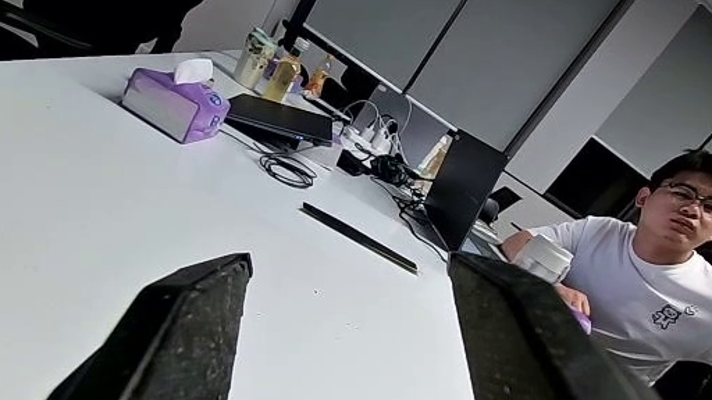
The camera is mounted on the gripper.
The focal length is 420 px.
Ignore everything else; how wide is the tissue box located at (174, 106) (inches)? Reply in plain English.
I'd estimate 3.6 in.

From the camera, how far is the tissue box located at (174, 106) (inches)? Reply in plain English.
It's roughly 20.8 in from the lens.

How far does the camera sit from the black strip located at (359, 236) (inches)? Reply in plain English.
The camera is 25.7 in from the black strip located at (359, 236).

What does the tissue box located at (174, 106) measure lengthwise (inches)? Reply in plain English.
Probably 5.2 in.

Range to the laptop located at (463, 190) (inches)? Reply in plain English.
About 37.1 in.

